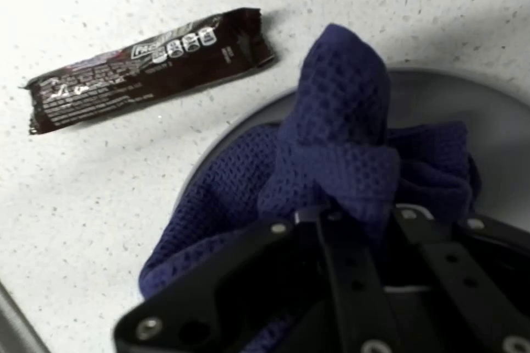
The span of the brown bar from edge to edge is 31 mm.
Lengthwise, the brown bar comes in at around 127 mm.
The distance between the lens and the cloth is 128 mm.
